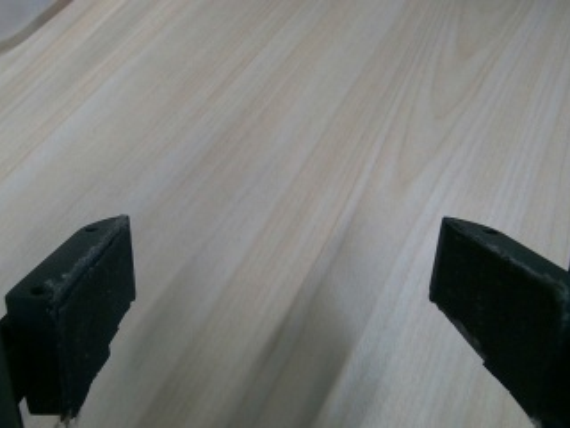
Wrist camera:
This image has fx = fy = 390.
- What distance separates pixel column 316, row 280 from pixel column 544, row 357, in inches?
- About 2.8 in
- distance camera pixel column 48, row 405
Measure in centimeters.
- About 5.9 cm
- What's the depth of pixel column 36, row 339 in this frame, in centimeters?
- About 5.7 cm
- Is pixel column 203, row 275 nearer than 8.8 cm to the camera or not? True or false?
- False
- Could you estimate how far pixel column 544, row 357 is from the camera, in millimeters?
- About 69 mm
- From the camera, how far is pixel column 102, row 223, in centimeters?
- About 8.0 cm
